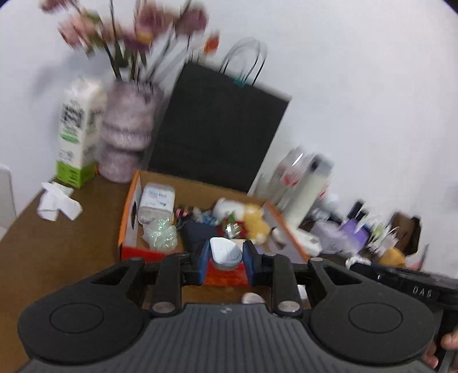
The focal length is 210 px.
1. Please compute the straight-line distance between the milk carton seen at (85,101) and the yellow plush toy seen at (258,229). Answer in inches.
17.1
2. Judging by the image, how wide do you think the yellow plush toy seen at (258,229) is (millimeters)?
47
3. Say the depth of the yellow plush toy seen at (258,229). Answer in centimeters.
44.8
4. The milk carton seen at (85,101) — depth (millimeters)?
304
